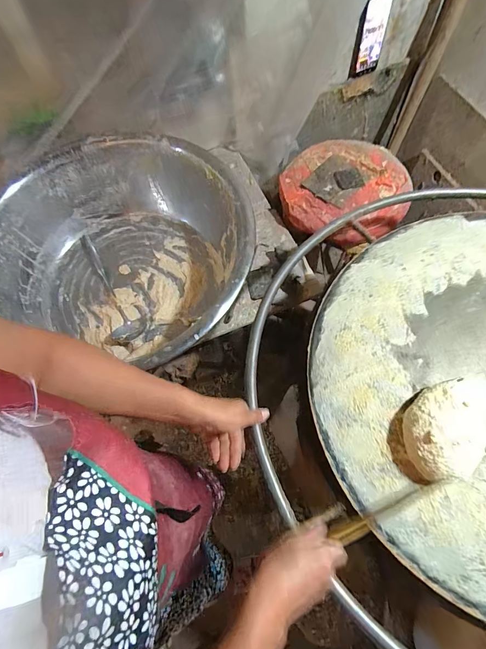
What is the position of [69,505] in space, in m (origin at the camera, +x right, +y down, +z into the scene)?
(-0.124, 0.130, 0.224)

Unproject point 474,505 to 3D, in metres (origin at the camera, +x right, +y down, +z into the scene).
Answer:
(0.301, 0.238, 0.414)

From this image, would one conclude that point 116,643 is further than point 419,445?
No

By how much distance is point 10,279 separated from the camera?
0.765 meters

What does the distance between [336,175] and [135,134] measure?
0.492 metres

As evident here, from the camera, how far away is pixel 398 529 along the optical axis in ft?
1.341

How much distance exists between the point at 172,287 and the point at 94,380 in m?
0.466

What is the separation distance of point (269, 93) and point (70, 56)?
1.607 feet

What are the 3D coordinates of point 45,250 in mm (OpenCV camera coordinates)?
(-504, -179, 860)

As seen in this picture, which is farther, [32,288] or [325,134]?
[325,134]

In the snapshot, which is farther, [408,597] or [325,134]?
[325,134]

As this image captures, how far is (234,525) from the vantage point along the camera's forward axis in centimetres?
113.5

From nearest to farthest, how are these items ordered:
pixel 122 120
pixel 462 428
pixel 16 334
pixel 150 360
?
pixel 16 334 → pixel 462 428 → pixel 150 360 → pixel 122 120

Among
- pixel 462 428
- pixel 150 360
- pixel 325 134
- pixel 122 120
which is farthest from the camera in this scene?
pixel 325 134

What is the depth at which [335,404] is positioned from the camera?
48.9 centimetres

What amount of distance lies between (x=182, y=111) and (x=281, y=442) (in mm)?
1105

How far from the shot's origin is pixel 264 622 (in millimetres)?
313

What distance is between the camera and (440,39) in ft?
3.096

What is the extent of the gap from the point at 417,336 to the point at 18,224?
0.897 m

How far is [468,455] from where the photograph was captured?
402 millimetres

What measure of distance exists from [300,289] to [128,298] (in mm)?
418

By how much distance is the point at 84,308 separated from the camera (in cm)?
82.4

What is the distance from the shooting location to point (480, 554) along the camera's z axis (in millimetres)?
391
